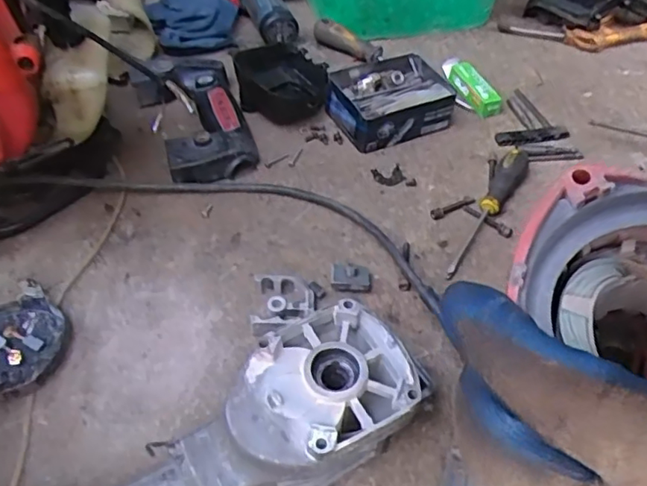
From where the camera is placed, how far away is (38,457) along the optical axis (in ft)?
1.39

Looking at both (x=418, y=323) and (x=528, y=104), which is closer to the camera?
(x=418, y=323)

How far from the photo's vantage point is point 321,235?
1.896 feet

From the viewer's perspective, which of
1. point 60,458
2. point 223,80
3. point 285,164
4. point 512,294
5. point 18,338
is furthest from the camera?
point 223,80

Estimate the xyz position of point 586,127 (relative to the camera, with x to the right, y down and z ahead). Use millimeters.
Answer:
(317, -139, 696)

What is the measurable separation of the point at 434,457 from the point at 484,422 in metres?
0.29

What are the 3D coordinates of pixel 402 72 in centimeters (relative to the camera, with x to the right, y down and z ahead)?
(9.8, -21.1, 71.7)

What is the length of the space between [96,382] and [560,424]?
408 millimetres

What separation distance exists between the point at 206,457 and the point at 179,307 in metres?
0.17

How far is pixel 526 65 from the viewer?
792 mm

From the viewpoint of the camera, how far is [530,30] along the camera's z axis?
2.780 ft

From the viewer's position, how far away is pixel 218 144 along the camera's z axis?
60.7cm

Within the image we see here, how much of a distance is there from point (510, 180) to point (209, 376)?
370mm

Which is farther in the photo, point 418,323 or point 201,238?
point 201,238

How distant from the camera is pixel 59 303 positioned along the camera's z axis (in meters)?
0.51

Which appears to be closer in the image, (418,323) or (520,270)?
(520,270)

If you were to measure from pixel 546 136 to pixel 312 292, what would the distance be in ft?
1.19

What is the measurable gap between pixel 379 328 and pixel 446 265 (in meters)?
0.18

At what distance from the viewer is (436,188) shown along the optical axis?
0.63m

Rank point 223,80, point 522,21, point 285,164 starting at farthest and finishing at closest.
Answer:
point 522,21, point 223,80, point 285,164

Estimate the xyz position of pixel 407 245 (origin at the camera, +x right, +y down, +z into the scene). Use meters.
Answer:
(0.084, 0.003, 0.577)

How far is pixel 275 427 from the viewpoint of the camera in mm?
355

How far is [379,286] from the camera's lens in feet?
1.79
